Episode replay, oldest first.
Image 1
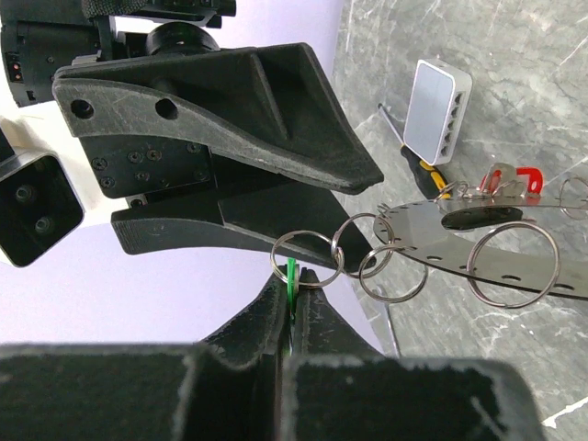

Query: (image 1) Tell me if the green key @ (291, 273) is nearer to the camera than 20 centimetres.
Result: yes
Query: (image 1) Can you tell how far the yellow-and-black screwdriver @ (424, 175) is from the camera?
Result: roughly 46.3 centimetres
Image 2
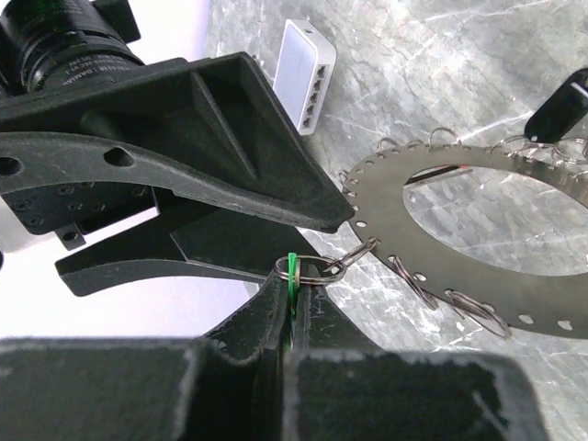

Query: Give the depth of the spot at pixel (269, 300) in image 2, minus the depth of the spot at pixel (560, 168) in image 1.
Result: -21.5 centimetres
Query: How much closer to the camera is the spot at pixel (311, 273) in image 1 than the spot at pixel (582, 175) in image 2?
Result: 8.5 centimetres
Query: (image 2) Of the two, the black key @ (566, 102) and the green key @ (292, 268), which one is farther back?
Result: the black key
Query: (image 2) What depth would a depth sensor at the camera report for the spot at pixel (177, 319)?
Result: roughly 70.5 centimetres
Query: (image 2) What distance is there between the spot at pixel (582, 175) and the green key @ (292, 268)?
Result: roughly 18.7 centimetres
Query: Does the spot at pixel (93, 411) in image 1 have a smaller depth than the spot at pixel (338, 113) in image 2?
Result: yes
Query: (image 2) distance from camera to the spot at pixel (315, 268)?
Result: roughly 13.4 centimetres
